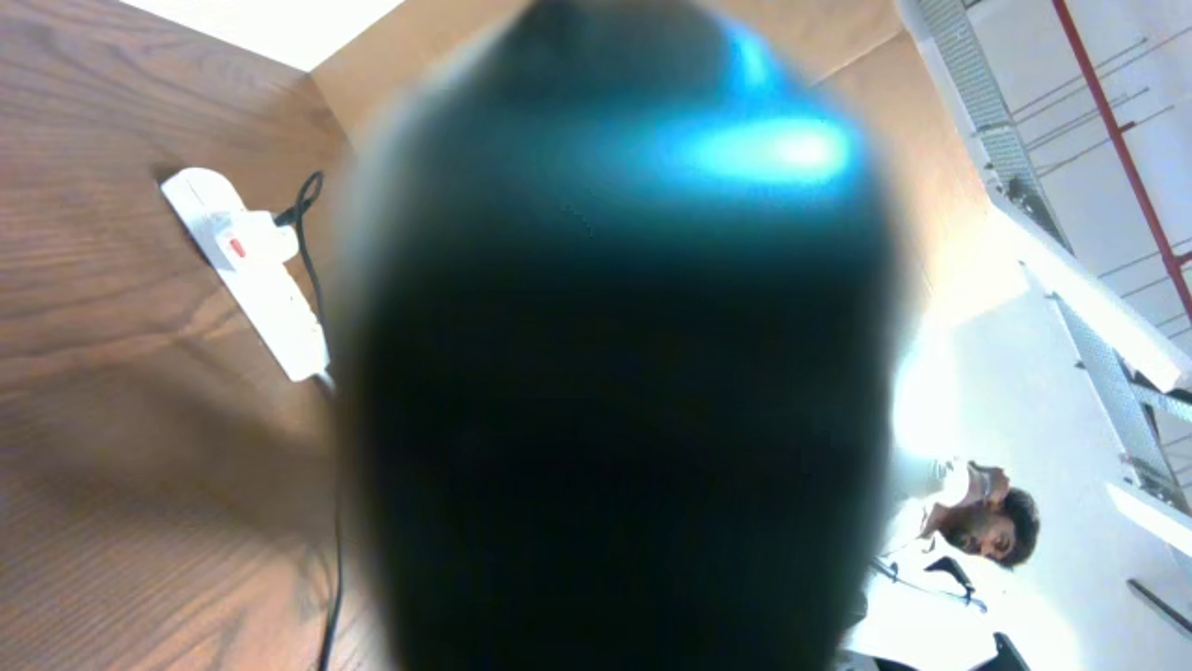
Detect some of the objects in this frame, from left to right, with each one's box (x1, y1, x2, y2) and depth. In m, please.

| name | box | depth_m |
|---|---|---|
| white power strip | [160, 168, 330, 382] | 0.509 |
| white power plug | [210, 211, 298, 270] | 0.510 |

